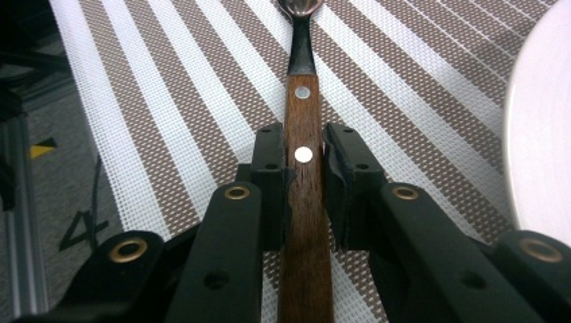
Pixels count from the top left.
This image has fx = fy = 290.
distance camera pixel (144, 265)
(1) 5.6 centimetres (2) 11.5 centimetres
1
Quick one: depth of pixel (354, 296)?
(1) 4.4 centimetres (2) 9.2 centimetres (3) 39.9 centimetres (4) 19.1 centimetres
2
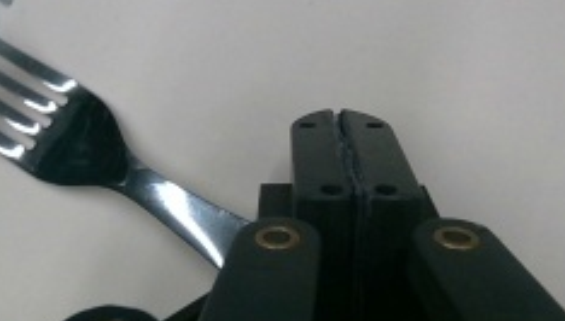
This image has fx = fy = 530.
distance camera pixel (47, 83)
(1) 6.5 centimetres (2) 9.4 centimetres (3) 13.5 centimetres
3
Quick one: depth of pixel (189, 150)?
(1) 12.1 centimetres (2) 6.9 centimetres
1
